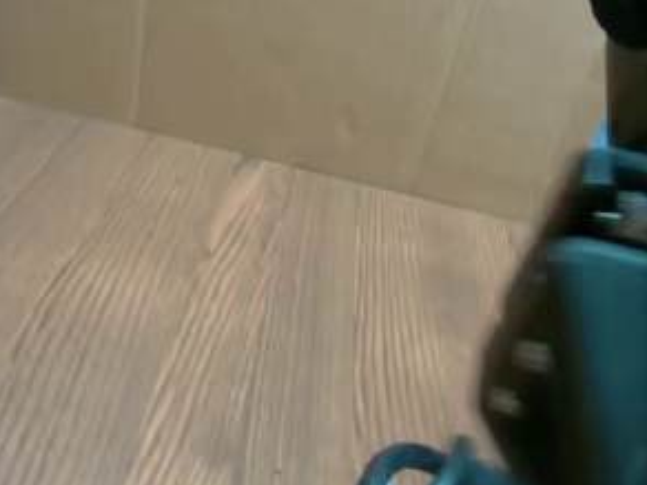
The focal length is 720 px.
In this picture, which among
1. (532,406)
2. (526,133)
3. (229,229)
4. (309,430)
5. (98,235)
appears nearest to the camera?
(532,406)

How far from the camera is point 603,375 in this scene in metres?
0.124

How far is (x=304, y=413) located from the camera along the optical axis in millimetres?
595

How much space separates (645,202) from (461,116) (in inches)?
32.21

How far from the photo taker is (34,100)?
38.48 inches

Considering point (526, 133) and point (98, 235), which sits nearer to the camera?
point (98, 235)

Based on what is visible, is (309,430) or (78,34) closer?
(309,430)

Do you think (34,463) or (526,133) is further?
(526,133)

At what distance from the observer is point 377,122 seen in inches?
37.69

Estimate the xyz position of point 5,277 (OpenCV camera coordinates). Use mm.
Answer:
(-283, 33, 661)

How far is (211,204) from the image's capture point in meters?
0.855

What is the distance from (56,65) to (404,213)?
482 mm

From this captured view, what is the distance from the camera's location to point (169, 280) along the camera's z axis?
2.341 feet

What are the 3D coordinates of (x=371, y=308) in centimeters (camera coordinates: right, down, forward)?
(5.1, 7.0, 74.9)

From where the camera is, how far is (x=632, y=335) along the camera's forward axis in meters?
0.126

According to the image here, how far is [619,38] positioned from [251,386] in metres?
0.462

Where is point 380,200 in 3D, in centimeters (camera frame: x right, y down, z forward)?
(7.7, -5.5, 96.9)

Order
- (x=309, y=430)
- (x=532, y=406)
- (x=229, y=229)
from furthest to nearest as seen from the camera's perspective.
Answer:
(x=229, y=229) > (x=309, y=430) > (x=532, y=406)

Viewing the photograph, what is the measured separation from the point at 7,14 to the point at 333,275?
0.525 meters

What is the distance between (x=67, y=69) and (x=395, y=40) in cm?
41.8

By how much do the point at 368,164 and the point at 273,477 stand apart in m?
0.544

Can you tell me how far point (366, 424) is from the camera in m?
0.600

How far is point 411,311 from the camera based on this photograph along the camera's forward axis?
0.761 meters
